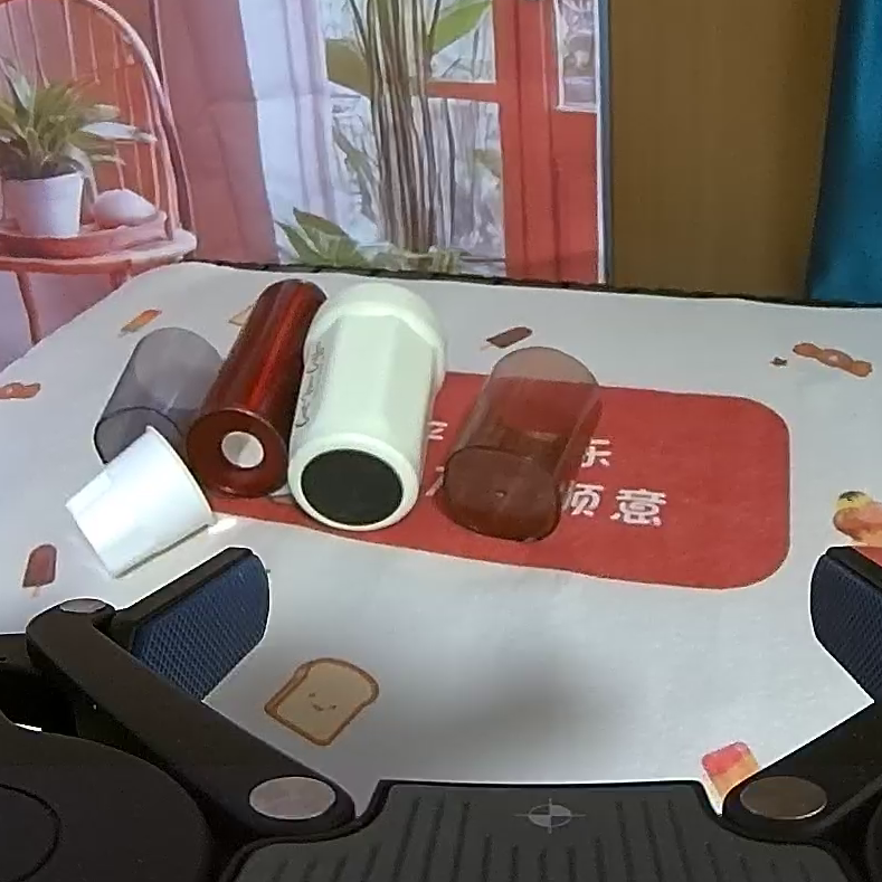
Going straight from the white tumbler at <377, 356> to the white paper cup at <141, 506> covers 153 mm.
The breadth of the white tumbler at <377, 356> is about 72 mm.
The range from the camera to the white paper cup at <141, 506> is 395 mm.
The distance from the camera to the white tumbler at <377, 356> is 455 mm.
